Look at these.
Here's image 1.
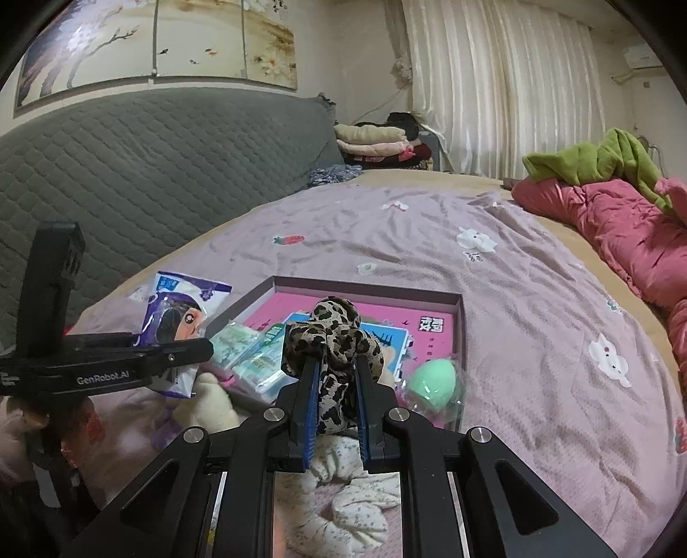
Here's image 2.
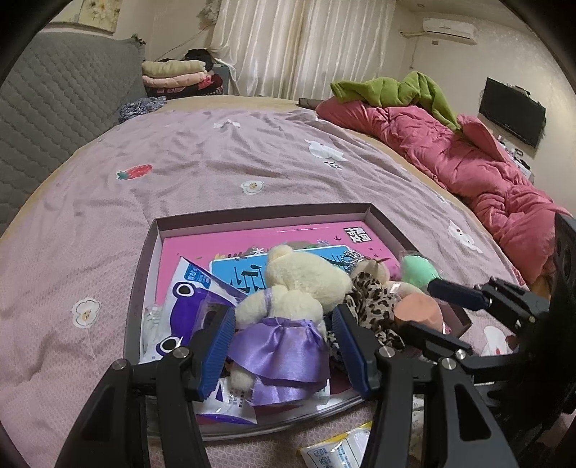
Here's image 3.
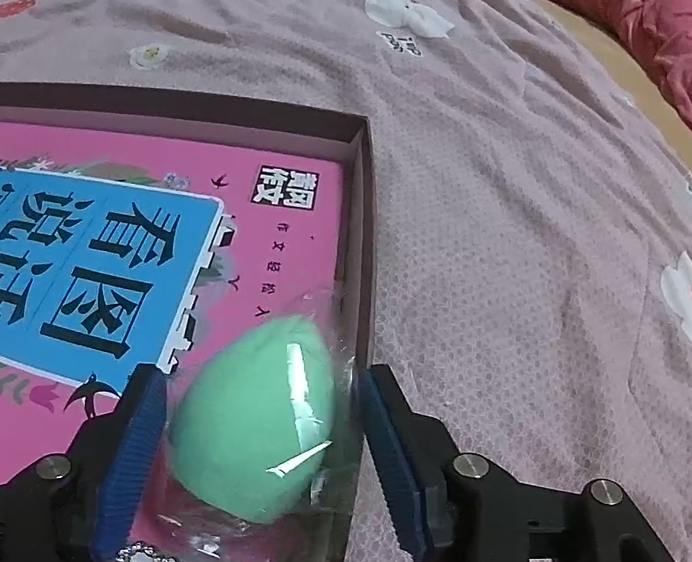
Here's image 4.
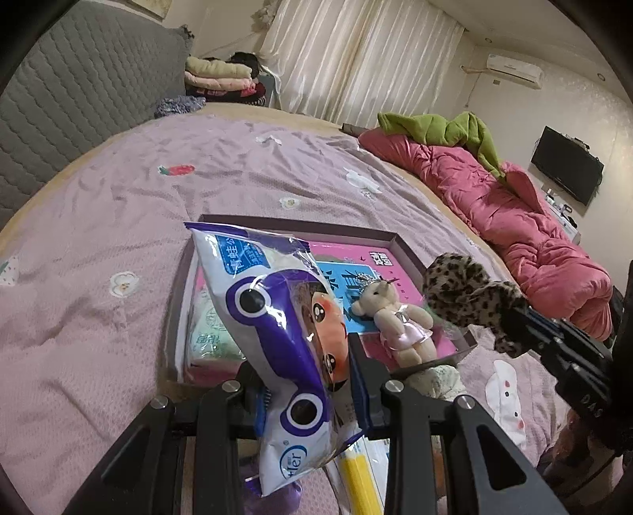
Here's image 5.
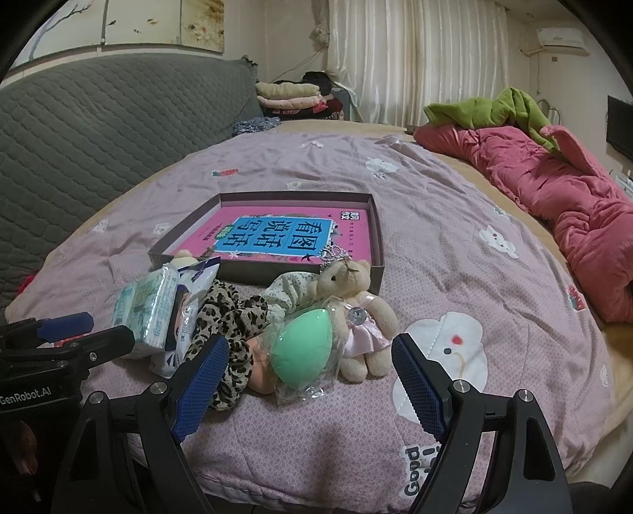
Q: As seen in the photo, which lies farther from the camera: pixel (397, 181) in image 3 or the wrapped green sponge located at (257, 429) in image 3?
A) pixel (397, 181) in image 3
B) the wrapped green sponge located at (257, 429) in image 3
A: A
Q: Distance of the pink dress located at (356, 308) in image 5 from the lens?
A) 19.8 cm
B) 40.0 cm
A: A
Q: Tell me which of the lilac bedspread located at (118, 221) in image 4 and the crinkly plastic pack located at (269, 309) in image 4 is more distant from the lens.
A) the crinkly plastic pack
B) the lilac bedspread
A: B
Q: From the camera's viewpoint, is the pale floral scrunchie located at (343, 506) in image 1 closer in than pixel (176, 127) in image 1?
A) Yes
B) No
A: A
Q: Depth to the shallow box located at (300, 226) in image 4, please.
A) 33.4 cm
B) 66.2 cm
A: A
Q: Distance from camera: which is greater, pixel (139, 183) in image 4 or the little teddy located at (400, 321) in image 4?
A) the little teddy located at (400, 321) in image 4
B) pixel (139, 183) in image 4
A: B
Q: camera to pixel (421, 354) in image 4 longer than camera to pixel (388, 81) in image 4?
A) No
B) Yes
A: A
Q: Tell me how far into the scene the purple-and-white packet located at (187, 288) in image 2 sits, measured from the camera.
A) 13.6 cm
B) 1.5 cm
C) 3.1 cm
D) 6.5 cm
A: A
